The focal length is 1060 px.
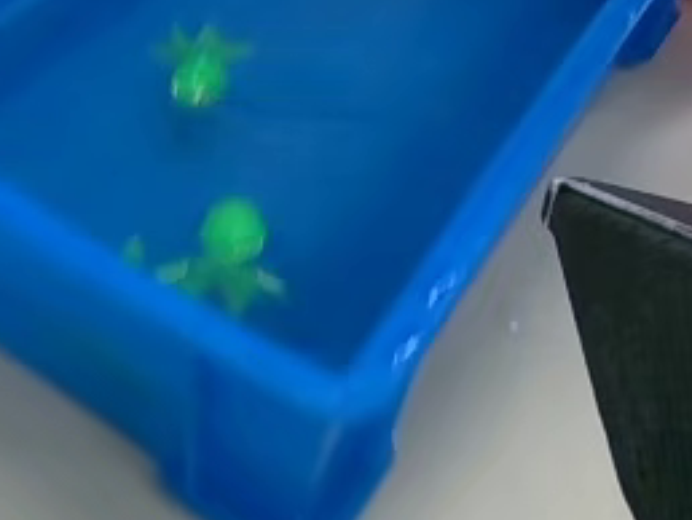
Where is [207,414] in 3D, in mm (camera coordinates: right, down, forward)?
(-29, 32, 222)

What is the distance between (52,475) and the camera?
0.258m

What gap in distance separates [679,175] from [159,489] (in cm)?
20.8

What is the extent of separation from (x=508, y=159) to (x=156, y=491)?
116 millimetres

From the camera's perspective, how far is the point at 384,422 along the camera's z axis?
0.218 meters

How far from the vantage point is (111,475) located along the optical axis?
0.854 feet

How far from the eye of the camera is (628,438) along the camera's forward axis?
9.4cm

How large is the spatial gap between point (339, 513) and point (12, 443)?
0.274 ft

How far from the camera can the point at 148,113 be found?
32.5 centimetres

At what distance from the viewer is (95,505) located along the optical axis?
0.255 metres

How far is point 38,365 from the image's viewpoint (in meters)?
0.265

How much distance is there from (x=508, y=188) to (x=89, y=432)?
0.390 feet

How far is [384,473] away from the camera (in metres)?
0.250

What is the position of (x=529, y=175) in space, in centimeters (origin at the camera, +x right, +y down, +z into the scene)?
(4.1, -2.0, 24.7)

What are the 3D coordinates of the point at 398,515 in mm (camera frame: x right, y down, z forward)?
(12, 62, 268)

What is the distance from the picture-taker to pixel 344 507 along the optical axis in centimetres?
24.5

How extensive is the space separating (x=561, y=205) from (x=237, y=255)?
192 millimetres
